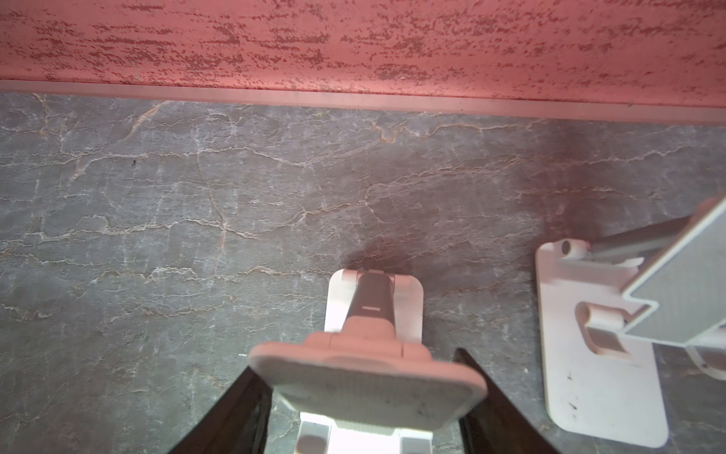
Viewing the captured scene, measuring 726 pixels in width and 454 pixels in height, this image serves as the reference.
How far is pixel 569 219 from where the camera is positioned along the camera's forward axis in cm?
20.1

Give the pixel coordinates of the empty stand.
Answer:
(369, 377)

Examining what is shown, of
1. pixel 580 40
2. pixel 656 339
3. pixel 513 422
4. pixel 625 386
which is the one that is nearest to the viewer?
pixel 513 422

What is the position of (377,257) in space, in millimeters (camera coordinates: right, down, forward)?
(15, 28, 202)

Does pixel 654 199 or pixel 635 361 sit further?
pixel 654 199

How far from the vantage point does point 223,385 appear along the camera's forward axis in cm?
18.1

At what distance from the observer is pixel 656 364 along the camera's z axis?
0.168m

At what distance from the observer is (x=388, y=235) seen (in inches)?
8.18

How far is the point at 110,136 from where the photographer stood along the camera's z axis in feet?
0.849

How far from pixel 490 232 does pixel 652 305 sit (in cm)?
9.4

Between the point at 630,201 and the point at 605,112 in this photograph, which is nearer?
the point at 630,201

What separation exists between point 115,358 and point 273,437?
13.3 cm

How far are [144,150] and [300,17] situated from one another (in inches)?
7.54

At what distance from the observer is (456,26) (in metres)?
0.203

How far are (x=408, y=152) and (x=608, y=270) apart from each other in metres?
0.169

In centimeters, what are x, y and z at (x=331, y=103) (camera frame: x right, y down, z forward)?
(-2.7, -11.0, 25.6)

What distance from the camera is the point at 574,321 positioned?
172 mm

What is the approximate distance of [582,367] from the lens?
0.537 feet
